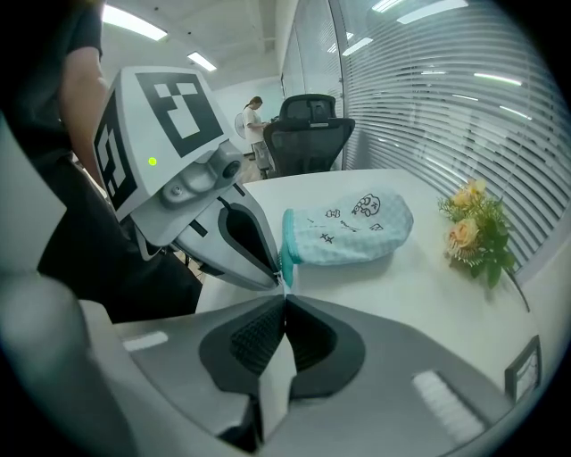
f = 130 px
1. So how far is the spot at <329, 228> from the office chair at <308, 134>, in inches?
About 26.4 in.
2. What's the as-the-crow-flies distance from the spot at <210, 302> to the spot at <377, 224>, in inches?
About 9.9 in.
3. Estimate the camera's range to the office chair at <308, 134>. (Unit: inches)
About 24.6 in.
4. Camera-to-spot at <377, 224> range, in inches?
About 6.4 in.
5. Say the depth of the spot at <329, 228>. (Unit: inches)
About 6.8 in.
6. The spot at <210, 302> and the spot at <333, 142>: which one is nearer to the camera?
The spot at <210, 302>.
7. Does the spot at <346, 114> lie farther from the camera than the spot at <270, 220>?
Yes.
8. Please estimate how far the spot at <235, 112> lies from the spot at <270, 220>. (Unit: inches)
About 203.2 in.
